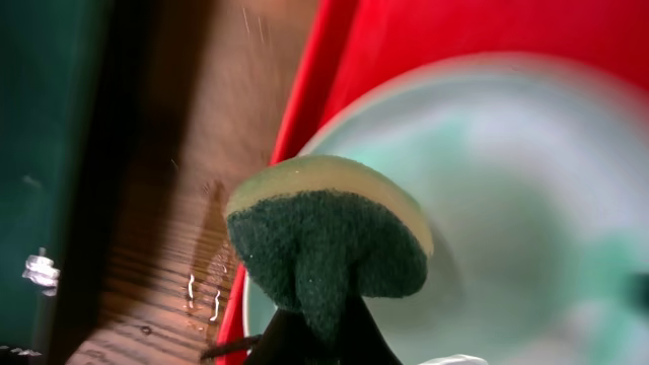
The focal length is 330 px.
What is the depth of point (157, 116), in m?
0.140
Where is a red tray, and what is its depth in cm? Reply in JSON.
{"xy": [377, 37], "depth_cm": 13.6}
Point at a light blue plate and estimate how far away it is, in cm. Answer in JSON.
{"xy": [519, 160], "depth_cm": 13.1}
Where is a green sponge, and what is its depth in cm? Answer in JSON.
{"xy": [330, 232], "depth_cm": 7.4}
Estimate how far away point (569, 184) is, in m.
0.134
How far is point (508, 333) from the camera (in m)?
0.140
